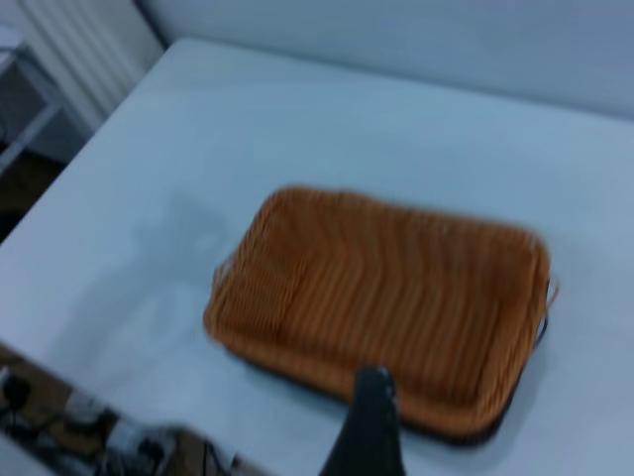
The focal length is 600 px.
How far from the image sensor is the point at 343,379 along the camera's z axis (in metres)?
0.528

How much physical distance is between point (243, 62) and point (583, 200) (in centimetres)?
57.0

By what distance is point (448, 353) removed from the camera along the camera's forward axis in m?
0.626

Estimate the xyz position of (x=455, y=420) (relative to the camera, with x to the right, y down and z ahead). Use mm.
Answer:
(111, 138, 469)

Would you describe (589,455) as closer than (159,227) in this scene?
Yes

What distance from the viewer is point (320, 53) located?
0.930 m

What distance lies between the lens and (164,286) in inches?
31.25

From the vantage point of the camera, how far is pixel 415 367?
63.2 cm

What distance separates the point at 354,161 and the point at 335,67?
0.191m

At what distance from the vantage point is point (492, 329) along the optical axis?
623 mm

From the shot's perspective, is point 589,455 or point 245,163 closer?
point 589,455

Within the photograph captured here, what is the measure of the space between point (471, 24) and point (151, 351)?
563mm

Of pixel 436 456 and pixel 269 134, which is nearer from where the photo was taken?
pixel 436 456

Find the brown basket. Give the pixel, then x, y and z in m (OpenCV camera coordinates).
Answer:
[386, 288], at (0.085, 0.051, 0.681)

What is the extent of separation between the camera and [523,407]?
593 mm

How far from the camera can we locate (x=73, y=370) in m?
0.767

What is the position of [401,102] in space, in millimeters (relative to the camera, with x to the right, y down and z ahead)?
(126, -197, 847)

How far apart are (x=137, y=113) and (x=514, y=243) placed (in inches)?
26.82
